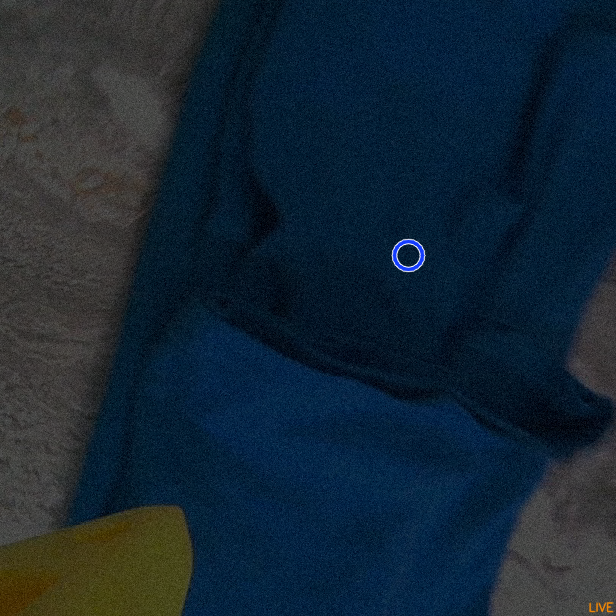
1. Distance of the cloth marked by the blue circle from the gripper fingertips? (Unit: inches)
6.1 inches
